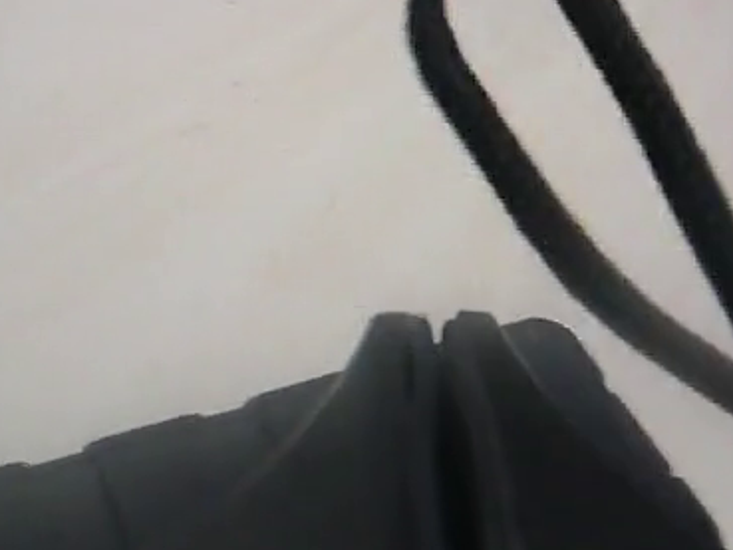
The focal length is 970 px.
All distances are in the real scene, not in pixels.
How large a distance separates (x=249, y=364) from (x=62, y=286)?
6.7 cm

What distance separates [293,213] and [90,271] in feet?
0.266

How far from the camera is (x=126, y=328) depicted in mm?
330

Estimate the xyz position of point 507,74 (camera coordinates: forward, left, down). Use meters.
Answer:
(0.504, -0.074, -0.105)

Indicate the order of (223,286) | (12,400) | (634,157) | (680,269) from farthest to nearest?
1. (634,157)
2. (680,269)
3. (223,286)
4. (12,400)

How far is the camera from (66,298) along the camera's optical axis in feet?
1.095

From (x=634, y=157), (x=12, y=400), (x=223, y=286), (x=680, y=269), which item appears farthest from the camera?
(x=634, y=157)

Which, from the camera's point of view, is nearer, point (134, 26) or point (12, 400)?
point (12, 400)

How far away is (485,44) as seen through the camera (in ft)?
1.710

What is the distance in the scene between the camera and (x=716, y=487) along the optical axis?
13.38 inches

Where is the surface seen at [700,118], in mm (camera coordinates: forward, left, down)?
(519, -183, -85)

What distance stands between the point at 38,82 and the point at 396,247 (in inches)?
6.42

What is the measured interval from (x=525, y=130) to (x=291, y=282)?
0.168 m

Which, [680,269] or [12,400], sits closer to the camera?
[12,400]

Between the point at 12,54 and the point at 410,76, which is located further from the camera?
the point at 410,76

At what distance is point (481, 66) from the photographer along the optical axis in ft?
1.651

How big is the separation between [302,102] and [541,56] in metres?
0.157

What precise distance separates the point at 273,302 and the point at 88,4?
0.650 feet

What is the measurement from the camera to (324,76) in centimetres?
46.3

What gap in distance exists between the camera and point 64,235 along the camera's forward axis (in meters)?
0.353

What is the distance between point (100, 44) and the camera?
1.442 ft

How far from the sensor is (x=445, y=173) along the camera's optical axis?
0.430m

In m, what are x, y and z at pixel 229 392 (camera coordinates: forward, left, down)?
(0.321, 0.043, 0.036)
